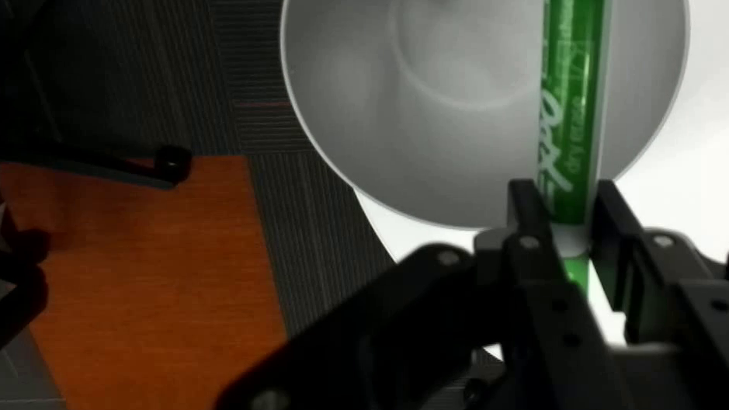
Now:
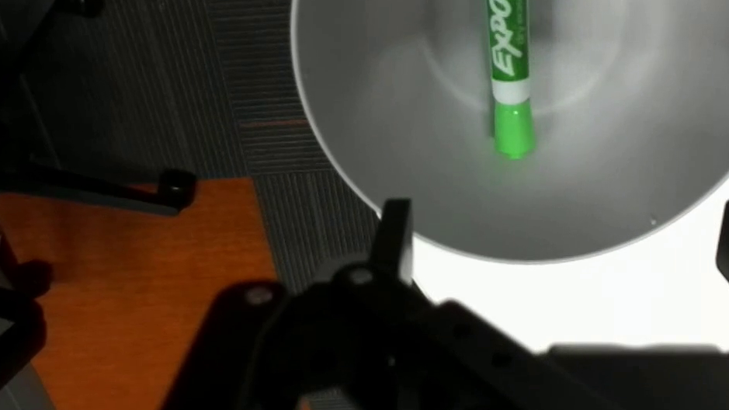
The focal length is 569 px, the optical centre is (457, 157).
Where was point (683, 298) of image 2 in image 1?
hidden
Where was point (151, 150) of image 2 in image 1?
[149, 126]
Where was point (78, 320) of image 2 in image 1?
[75, 288]
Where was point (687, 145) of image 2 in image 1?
[604, 136]
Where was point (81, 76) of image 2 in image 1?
[82, 53]
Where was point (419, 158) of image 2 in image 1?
[385, 140]
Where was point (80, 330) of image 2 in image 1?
[76, 297]
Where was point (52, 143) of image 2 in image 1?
[53, 116]
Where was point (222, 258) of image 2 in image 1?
[215, 232]
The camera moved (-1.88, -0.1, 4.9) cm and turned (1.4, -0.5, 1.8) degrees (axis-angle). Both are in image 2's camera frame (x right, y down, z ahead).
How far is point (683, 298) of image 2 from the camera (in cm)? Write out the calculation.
Match in image 1: hidden, so can't triangulate
Depth by eye: about 32.9 cm
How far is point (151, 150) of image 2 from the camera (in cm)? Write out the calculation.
Match in image 1: (149, 126)
Lens distortion: small
Corrected for the turn = (149, 126) rotated by (-1.4, 0.5, -1.8) degrees = (155, 150)
Shift in x = 155 - 151 = 4 px, too small to triangulate
Depth by eye: about 110.9 cm
